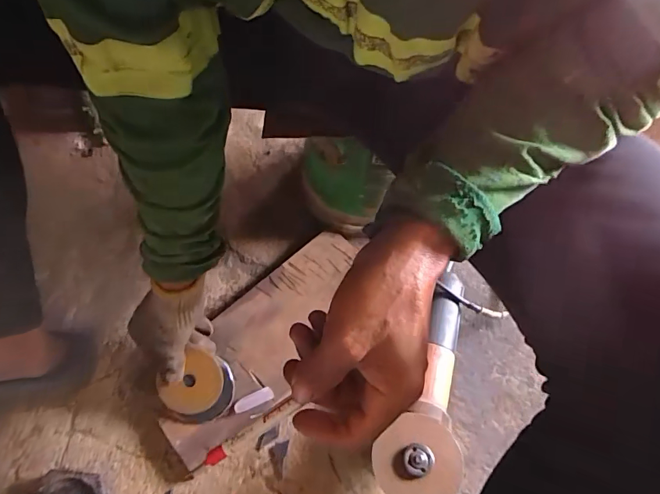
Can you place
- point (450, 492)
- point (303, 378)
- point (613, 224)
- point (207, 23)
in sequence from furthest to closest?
point (613, 224), point (450, 492), point (207, 23), point (303, 378)

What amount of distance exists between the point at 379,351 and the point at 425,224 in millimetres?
74

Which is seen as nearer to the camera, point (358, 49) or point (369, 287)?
point (369, 287)

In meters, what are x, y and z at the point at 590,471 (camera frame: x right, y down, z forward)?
(0.307, 0.268, 0.538)

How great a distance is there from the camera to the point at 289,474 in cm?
49.8

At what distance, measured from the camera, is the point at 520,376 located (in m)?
0.57

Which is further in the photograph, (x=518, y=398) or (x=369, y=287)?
(x=518, y=398)

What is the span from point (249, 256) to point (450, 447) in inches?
14.21

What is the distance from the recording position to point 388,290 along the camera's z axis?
0.774 feet

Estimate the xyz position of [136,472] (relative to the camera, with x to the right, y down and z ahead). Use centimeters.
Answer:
(-22.6, 26.1, 48.5)

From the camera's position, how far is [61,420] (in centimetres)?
50.5

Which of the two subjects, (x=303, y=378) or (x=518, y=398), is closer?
(x=303, y=378)

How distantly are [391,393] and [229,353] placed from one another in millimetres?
356

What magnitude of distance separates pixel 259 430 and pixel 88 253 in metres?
0.49

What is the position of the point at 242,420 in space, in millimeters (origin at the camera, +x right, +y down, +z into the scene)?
(-105, 206, 507)

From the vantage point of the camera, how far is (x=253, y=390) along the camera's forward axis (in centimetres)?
52.4

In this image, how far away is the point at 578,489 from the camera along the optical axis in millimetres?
541

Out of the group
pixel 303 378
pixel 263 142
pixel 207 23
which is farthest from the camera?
pixel 263 142

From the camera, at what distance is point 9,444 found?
19.05 inches

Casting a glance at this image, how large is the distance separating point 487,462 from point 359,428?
345 millimetres

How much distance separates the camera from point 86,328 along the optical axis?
57.2cm

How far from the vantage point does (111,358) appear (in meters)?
0.55
